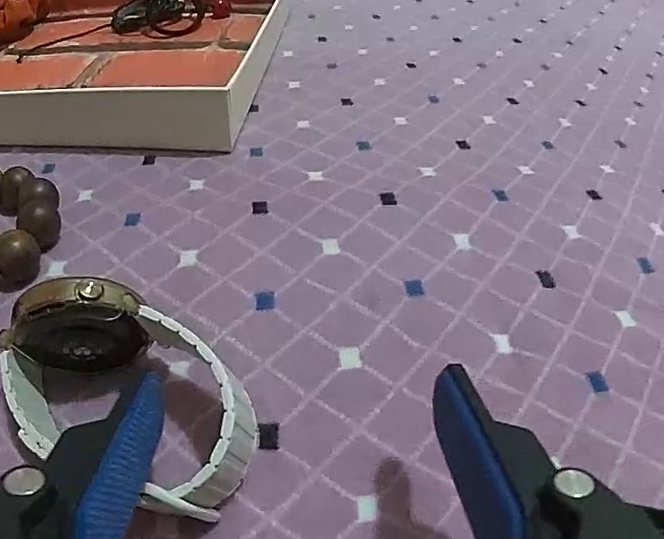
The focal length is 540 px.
how far the spot at (638, 527) from the spot at (240, 9)
[centimeters] No need to be exact. Leave out the unit.
45
Camera distance of the spot at (511, 454) in centimeters? No need to be exact. Leave out the unit.
9
At what distance from the camera does the spot at (240, 9) appear in centimeters? No need to be exact. Leave out the unit.
41
hey which is further back, the spot at (175, 173) or the spot at (603, 286)
spot at (175, 173)
Depth to the spot at (152, 66), please. [centimeters] No need to be exact. Leave out the unit.
33
From where this photo was taken, how far away is the spot at (638, 527) in centimeters? No need to be exact. Leave out the unit.
7
How far away does the spot at (350, 308) sit from the point where this was shot in centimeters? No need to be exact. Leave out the unit.
18
Please estimate how far the spot at (350, 308) lies from the spot at (175, 173). [centimeters] No need to be exact. Leave out the unit.
11
